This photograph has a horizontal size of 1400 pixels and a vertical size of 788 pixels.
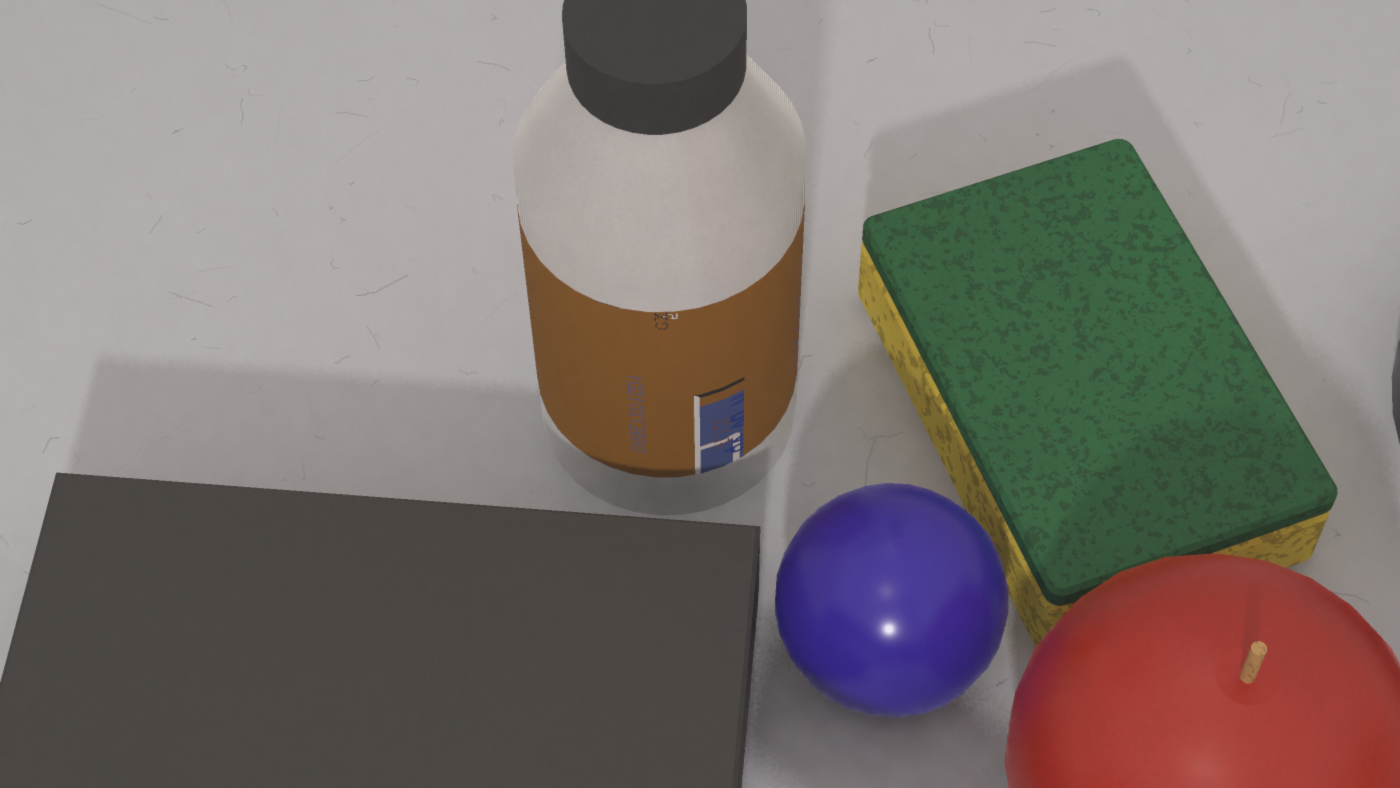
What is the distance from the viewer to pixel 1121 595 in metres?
0.416

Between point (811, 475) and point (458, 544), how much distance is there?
79 millimetres

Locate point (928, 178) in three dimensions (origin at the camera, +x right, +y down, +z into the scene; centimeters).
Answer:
(4.9, -4.6, 53.3)

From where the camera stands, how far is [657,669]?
43.9 cm

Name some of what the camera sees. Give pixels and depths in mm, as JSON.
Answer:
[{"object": "ball", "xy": [891, 600], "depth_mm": 434}]

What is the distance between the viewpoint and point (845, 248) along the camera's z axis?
52.3cm

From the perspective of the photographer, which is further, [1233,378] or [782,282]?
[1233,378]

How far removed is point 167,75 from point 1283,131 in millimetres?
246

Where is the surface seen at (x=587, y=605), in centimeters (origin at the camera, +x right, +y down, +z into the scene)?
(-2.0, 3.8, 44.6)

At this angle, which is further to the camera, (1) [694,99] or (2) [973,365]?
(2) [973,365]

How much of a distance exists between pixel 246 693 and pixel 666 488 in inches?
3.63

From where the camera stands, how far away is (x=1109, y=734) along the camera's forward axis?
40.0 centimetres

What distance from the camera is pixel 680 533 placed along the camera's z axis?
45.3 centimetres

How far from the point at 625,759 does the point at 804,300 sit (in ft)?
0.410

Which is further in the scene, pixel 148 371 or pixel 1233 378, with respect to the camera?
pixel 148 371

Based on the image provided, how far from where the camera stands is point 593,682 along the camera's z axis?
1.435 ft

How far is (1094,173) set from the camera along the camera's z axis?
50.1 centimetres

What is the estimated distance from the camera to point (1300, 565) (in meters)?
0.482
